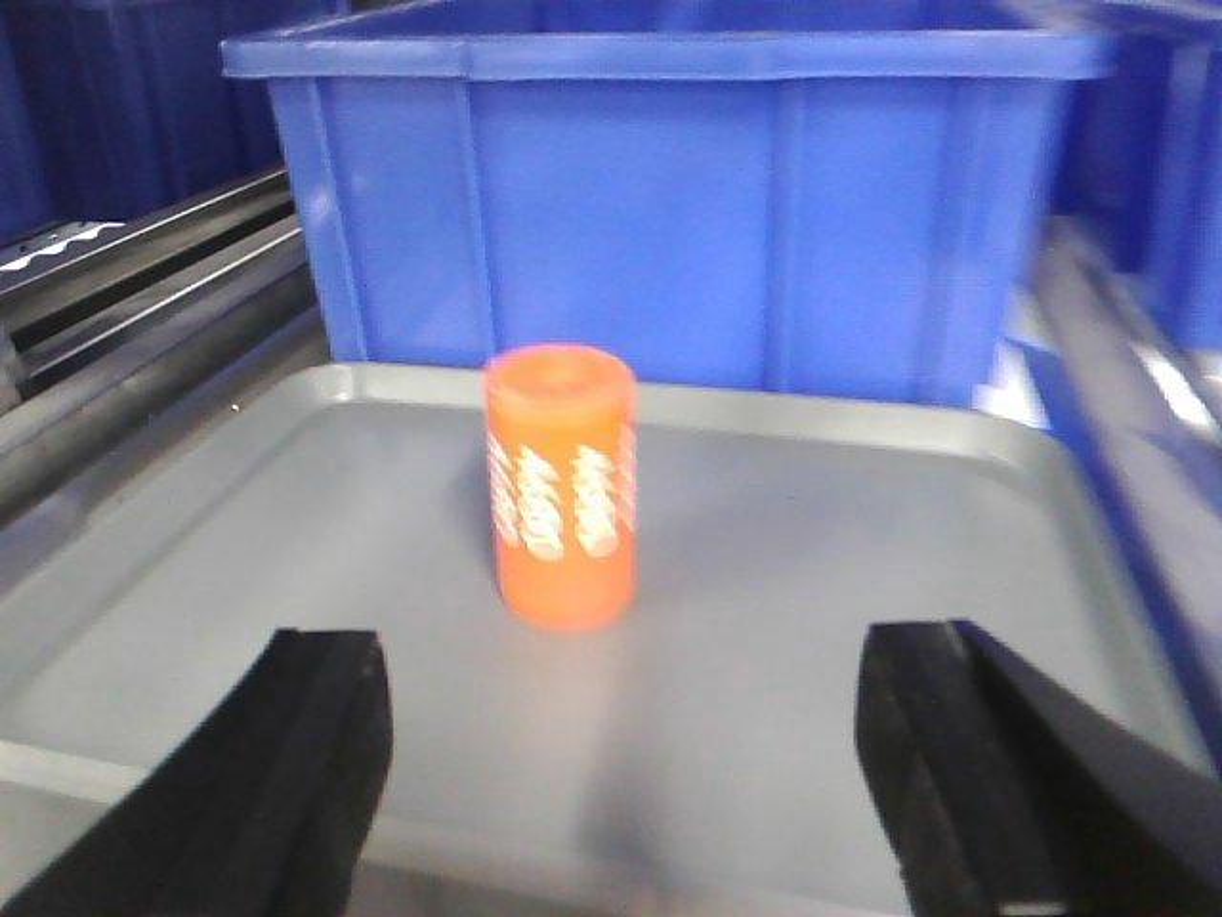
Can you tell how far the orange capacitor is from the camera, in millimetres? That's 291 mm.
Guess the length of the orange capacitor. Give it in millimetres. 94 mm or so.
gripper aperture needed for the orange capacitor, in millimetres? It's about 47 mm across.
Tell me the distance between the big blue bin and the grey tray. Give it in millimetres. Somewhere around 143 mm.
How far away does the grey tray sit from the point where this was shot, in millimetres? It's roughly 366 mm from the lens.
